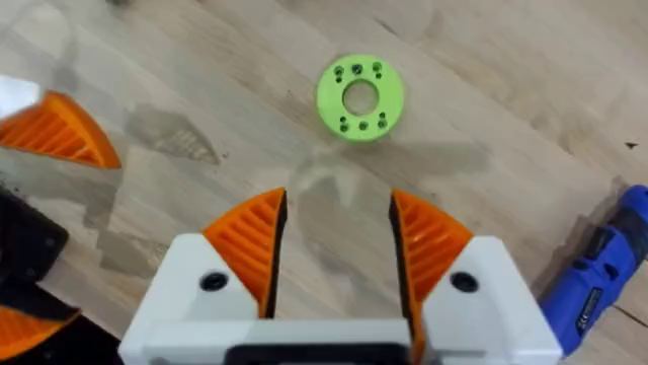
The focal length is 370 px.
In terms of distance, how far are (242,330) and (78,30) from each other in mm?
440

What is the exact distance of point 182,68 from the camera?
1.311 feet

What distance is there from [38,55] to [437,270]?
1.570ft

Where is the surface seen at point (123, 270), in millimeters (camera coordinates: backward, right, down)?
(-417, -232, 105)

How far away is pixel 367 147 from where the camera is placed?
0.40 m

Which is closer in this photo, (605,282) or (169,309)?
(169,309)

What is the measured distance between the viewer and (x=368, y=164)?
40.3 cm

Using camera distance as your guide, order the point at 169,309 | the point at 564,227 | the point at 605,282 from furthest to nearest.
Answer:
the point at 564,227 → the point at 605,282 → the point at 169,309

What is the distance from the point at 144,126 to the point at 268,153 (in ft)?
0.46

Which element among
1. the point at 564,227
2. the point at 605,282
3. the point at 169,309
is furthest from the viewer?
the point at 564,227

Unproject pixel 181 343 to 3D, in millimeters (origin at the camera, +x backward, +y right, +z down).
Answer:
(-93, -37, 42)

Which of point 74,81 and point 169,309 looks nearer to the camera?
point 169,309

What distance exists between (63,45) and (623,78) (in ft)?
1.97

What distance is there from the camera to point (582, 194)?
40.0 cm

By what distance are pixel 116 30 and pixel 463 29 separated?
370 mm

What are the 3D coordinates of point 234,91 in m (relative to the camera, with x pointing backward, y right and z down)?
(-0.400, -0.101, -0.093)

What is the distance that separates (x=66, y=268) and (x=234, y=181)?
218 mm

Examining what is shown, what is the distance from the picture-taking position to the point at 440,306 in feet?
0.34

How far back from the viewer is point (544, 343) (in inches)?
3.72

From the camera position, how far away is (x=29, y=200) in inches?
16.32

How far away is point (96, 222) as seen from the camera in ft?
1.36

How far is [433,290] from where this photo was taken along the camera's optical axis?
0.11 metres

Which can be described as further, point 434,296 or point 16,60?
point 16,60
